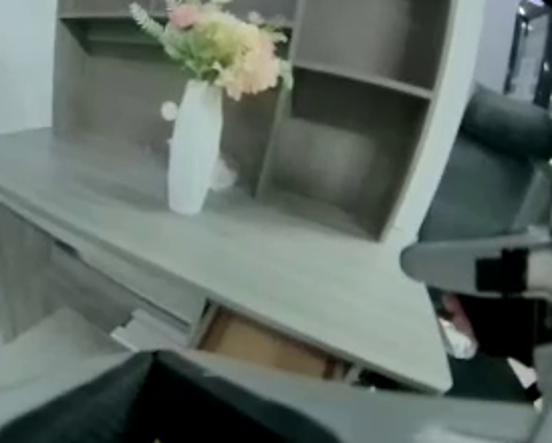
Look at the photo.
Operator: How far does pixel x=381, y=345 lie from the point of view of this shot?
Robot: The camera is 35.6 cm from pixel x=381, y=345.
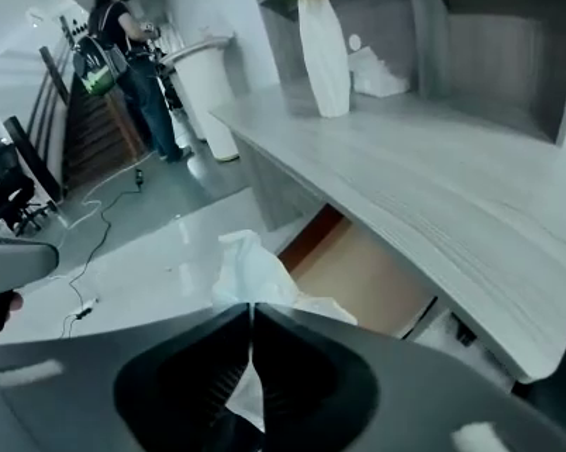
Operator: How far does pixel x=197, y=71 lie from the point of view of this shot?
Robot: The camera is 98.0 cm from pixel x=197, y=71.
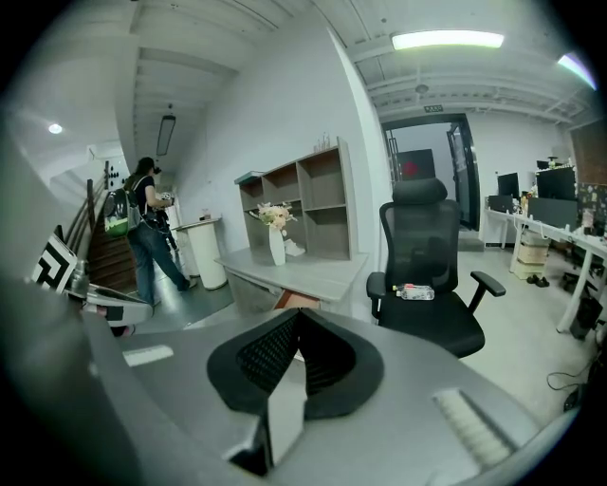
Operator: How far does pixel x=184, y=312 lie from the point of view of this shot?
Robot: The camera is 100.9 cm from pixel x=184, y=312.
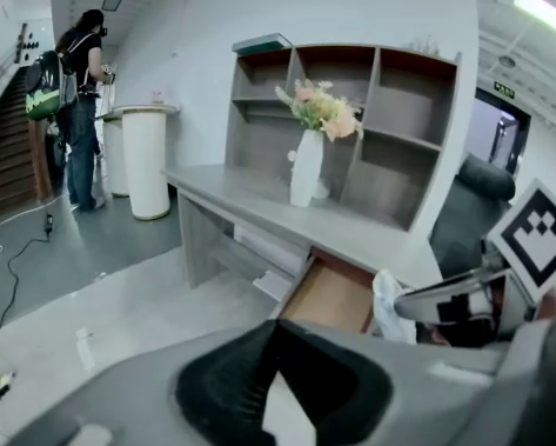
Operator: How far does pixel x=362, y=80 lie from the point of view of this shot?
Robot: The camera is 54.9 cm from pixel x=362, y=80.
